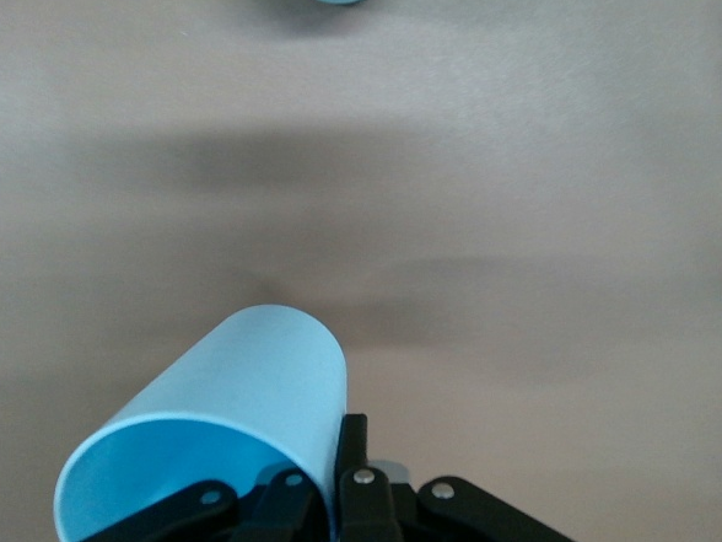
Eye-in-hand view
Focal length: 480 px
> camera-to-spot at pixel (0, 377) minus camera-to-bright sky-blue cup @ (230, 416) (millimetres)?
180
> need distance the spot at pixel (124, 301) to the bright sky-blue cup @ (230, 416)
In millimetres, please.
192
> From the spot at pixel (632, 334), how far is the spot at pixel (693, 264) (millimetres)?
50
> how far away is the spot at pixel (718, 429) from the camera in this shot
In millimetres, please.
287
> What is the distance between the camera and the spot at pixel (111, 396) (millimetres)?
294
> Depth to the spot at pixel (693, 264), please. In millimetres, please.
254
